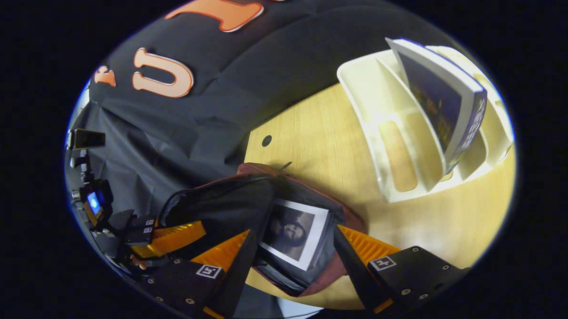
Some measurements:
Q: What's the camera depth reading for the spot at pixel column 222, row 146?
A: About 64.7 centimetres.
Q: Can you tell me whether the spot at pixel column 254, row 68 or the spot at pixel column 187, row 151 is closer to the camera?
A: The spot at pixel column 254, row 68.
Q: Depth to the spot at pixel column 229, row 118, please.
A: About 57.8 centimetres.
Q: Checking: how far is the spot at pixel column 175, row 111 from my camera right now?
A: About 49.6 centimetres.
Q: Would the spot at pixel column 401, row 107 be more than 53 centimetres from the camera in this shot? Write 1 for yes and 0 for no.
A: 0
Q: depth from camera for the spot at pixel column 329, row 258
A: About 23.6 centimetres.
